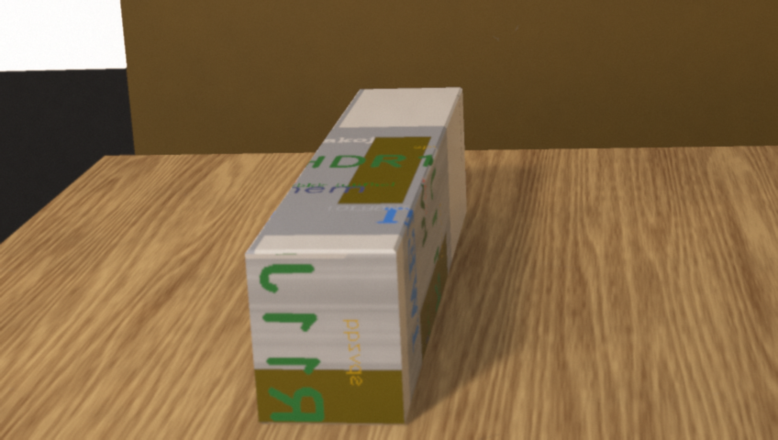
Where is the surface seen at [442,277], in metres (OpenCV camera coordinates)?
(0.017, 0.018, 0.472)

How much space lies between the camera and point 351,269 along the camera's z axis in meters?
0.37

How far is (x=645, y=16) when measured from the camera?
2.281 ft

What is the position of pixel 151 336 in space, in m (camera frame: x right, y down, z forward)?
(-0.070, 0.035, 0.451)

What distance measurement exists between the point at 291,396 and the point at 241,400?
24mm

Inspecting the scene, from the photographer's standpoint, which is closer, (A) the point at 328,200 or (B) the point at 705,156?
(A) the point at 328,200

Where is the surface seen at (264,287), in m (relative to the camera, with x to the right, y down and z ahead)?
(-0.031, 0.017, 0.375)

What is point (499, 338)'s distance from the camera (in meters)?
0.44

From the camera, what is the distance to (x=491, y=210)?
0.56m

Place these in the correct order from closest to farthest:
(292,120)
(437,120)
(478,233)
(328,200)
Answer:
(328,200)
(437,120)
(478,233)
(292,120)

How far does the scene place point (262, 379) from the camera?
383mm

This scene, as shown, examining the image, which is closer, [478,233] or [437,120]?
[437,120]

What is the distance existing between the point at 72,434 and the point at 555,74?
37.9cm

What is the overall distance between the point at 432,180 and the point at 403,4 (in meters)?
0.28

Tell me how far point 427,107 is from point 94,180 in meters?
0.18

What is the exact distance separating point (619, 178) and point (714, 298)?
0.450 feet

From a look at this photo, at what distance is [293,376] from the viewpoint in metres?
0.38

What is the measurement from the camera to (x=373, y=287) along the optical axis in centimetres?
37.2

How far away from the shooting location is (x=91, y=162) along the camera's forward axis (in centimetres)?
375.3

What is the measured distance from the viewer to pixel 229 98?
2.402 feet

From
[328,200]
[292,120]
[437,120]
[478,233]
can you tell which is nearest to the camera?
[328,200]

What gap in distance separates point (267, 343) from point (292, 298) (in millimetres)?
14
